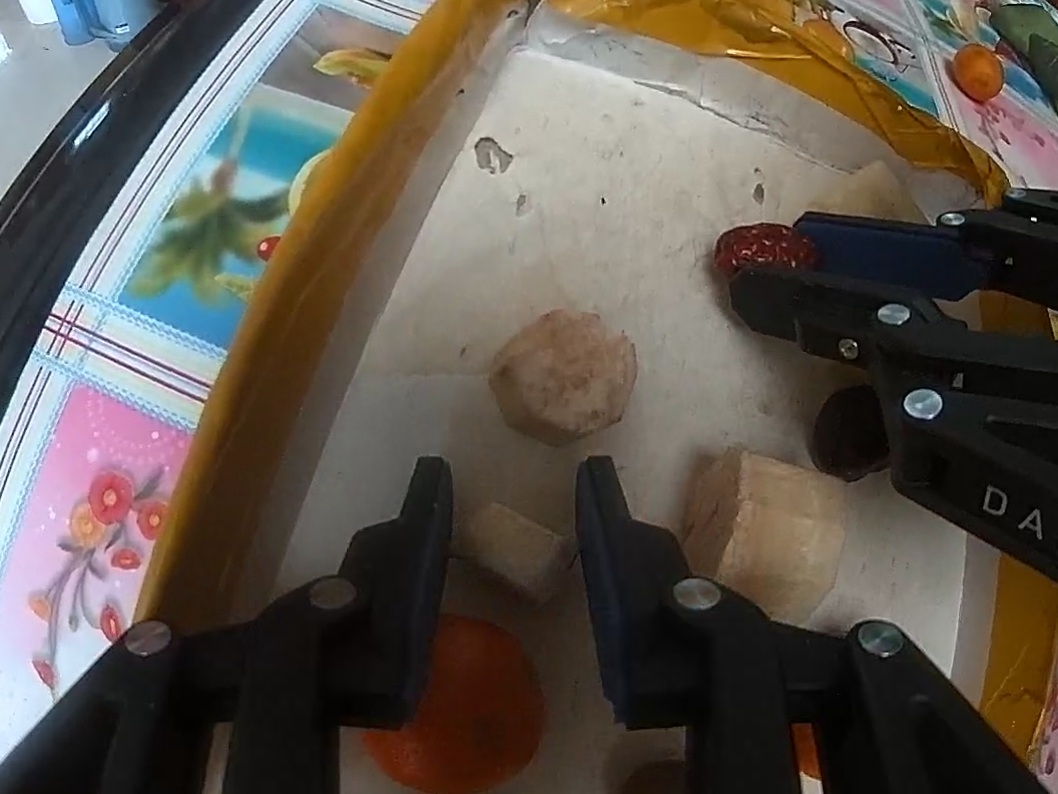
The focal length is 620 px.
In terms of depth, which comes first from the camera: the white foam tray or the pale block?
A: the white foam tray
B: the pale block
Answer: B
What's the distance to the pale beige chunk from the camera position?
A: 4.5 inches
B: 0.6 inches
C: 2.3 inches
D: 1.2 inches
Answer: A
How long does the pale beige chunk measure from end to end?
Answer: 0.8 inches
